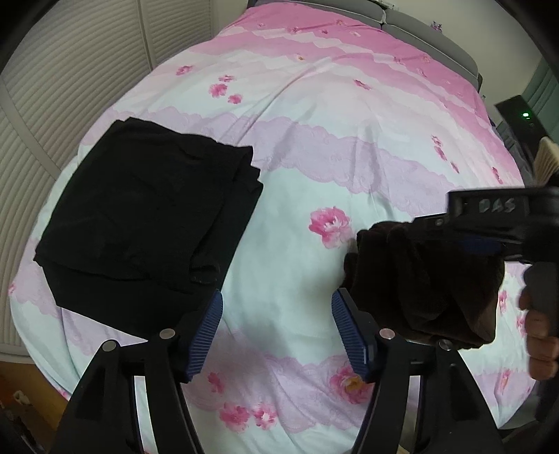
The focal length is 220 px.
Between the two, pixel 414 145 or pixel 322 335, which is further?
pixel 414 145

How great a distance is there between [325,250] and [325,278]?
4.0 cm

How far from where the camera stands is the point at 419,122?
1.353 feet

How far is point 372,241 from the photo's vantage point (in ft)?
0.761

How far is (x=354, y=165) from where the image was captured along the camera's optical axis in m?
0.346

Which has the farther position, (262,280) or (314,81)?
(314,81)

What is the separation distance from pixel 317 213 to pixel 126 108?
52.6cm

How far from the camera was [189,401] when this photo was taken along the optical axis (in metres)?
0.216

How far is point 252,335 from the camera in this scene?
26.1 centimetres

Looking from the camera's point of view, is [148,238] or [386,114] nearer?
[148,238]

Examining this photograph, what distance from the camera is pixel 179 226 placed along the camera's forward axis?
0.649 ft

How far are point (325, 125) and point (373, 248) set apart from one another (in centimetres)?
27.0

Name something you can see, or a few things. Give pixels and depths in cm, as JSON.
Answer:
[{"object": "brown pants", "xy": [422, 279], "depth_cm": 18.8}, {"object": "folded black garment", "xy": [147, 217], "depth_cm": 19.8}, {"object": "bed cover", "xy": [297, 174], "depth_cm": 33.3}]

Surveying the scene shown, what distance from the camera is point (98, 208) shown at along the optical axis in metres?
0.200

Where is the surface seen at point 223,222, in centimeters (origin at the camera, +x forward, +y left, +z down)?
(23.7, 6.1, -1.7)

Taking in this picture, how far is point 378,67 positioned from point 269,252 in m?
0.783

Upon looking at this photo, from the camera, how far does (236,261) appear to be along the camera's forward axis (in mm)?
294

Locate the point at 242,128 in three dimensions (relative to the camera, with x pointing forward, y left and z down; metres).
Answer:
(0.361, 0.067, -0.205)
